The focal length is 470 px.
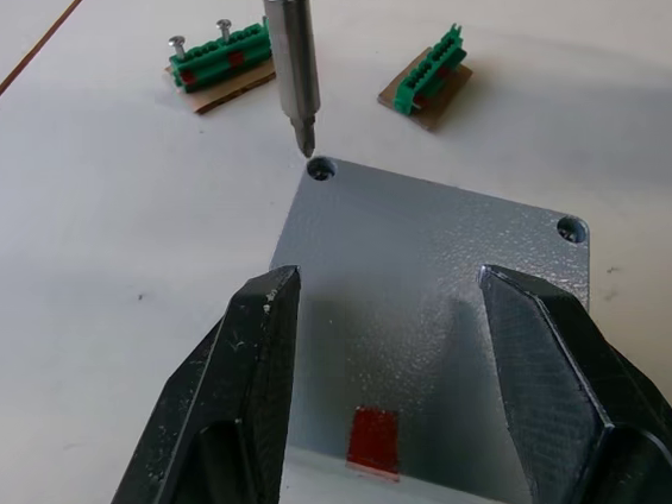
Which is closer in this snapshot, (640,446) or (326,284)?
(640,446)

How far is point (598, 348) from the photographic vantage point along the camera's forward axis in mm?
65

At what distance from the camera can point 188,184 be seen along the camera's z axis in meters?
0.185

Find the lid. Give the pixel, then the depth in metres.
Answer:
(440, 257), 0.109 metres

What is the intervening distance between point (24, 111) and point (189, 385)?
195mm

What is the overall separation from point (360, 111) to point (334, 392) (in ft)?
0.474

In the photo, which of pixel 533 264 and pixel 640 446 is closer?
pixel 640 446

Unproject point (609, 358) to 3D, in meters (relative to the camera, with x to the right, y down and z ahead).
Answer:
(0.038, 0.015, 0.064)

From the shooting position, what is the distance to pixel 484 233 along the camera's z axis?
112 millimetres

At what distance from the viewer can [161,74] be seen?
0.213 metres

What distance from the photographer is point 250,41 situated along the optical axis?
205 mm

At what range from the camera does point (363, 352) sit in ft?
0.322

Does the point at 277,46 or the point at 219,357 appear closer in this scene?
the point at 219,357

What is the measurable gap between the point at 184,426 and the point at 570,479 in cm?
5.1

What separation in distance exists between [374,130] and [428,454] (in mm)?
145

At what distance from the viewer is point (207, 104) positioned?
203mm

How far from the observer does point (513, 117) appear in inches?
8.14

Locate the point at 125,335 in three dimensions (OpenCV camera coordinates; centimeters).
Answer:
(-6.9, 2.7, 15.4)
